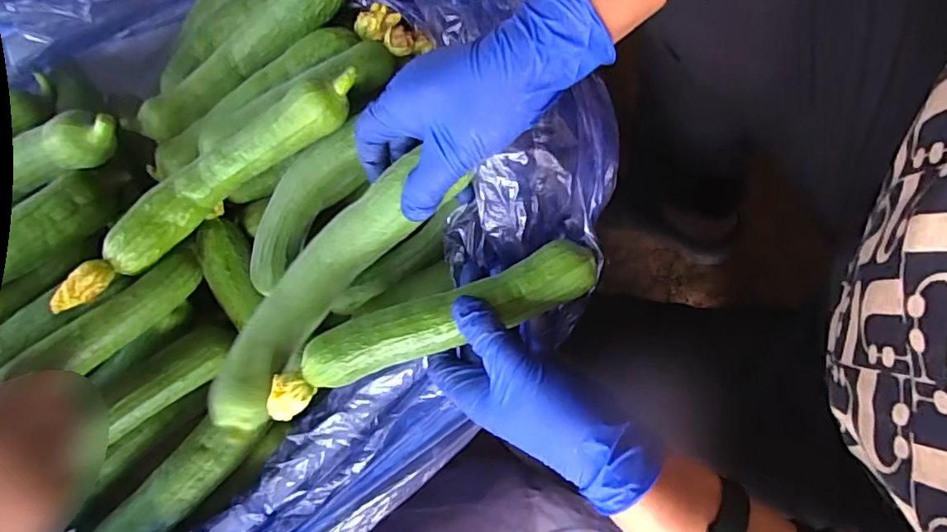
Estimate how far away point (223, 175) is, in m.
0.358
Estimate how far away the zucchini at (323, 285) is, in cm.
35.2
